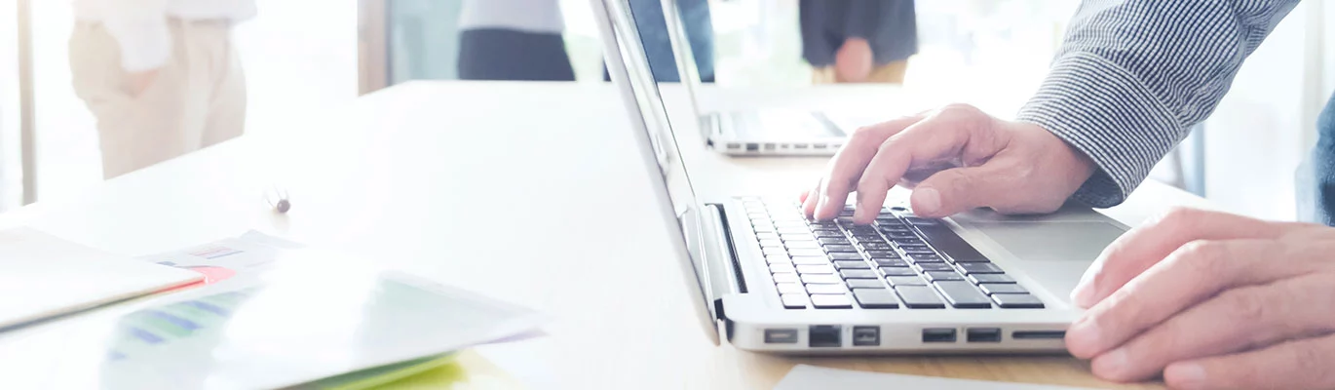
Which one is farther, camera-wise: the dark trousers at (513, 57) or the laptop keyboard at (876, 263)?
the dark trousers
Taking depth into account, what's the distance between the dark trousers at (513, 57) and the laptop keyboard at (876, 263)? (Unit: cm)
around 287cm
